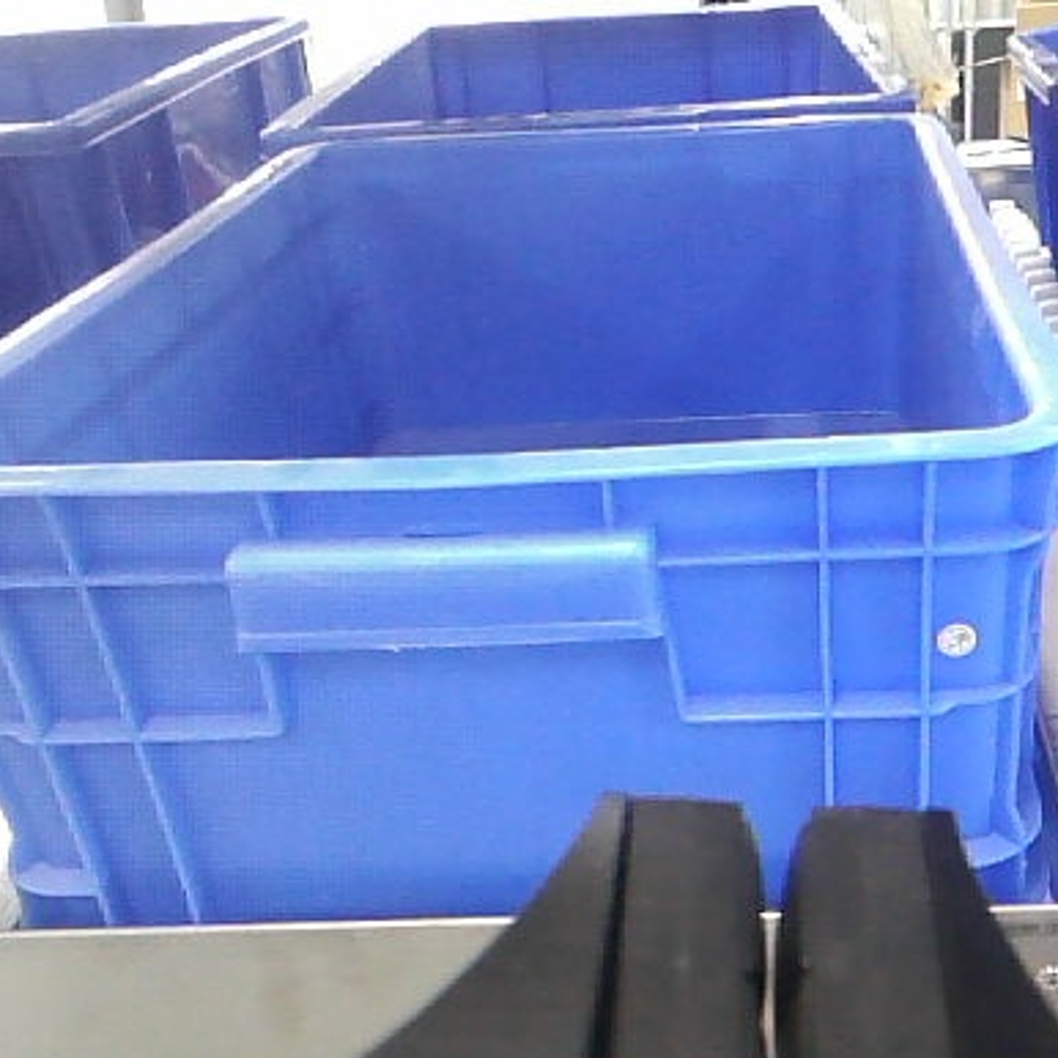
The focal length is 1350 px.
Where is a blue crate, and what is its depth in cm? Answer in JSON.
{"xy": [703, 67], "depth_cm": 107.3}
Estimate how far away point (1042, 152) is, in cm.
102.7
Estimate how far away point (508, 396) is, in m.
0.76
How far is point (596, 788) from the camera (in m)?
0.39
